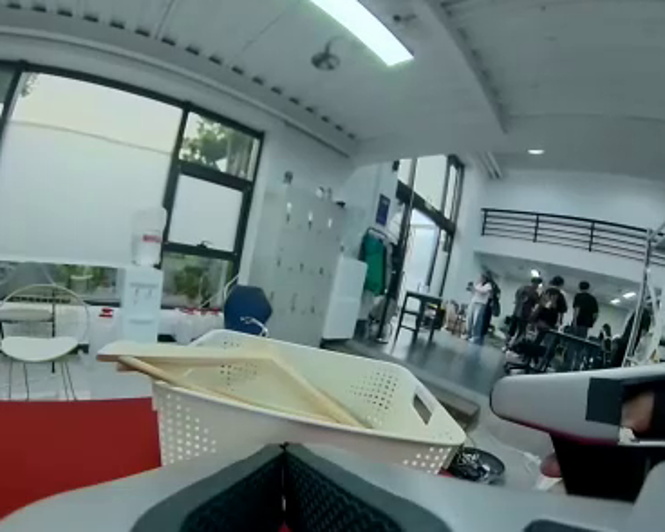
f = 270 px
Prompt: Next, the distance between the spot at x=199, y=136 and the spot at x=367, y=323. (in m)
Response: Approx. 3.619 m.

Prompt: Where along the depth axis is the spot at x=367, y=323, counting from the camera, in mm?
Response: Approx. 4520 mm.

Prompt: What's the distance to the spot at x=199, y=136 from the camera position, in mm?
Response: Approx. 2647 mm.

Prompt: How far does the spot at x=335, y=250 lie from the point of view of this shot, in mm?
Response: Approx. 3215 mm.

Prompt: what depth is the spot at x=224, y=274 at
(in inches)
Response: Approx. 119.0 in.

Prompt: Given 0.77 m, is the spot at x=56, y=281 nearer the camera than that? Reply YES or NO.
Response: NO.

